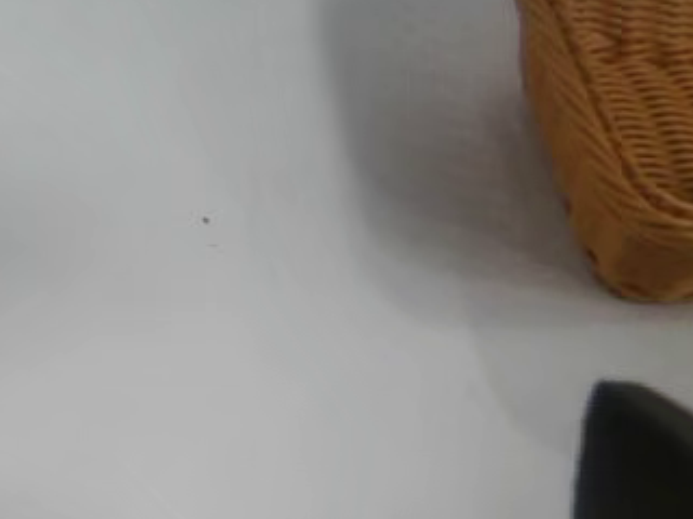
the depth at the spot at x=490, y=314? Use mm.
440 millimetres
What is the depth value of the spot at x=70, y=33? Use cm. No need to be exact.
50 centimetres
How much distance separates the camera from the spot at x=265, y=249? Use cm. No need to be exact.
44 centimetres
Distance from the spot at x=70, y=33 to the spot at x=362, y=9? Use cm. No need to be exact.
14 centimetres
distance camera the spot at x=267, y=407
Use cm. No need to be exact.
40 centimetres
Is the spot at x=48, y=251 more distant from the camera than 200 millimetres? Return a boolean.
true
